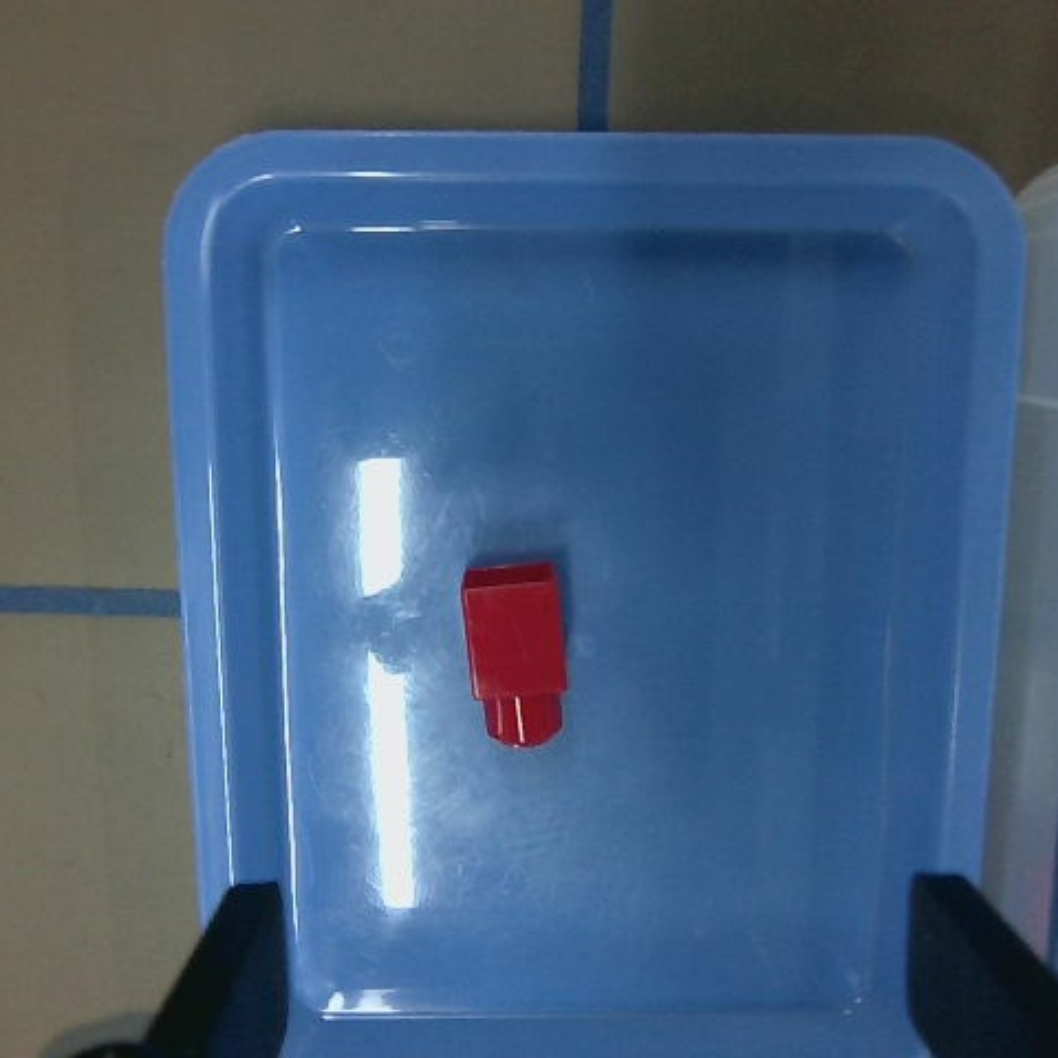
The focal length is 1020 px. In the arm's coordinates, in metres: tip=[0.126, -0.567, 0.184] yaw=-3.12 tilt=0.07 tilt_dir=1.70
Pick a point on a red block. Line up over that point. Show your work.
Red block: at (514, 653)
Going straight down, the gripper lands at: (547, 633)
Error right in the picture ≈ -0.010 m
Error up in the picture ≈ -0.007 m
Picture right, in the arm's axes = (cos(yaw), sin(yaw)) = (cos(-3.12), sin(-3.12)) = (-1.000, -0.022)
Picture up, in the arm's axes = (-sin(yaw), cos(yaw)) = (0.022, -1.000)
Move = error right × picture right + error up × picture up = -0.010 × (-1.000, -0.022) + (-0.007) × (0.022, -1.000) = (0.010, 0.007) m
New position = tip + move = (0.126, -0.567) + (0.010, 0.007) = (0.136, -0.560) m
Distance to move = √(0.010² + 0.007²) = 0.012 m
Lined up already (within 0.02 m)? 0.012 < 0.02, so yes
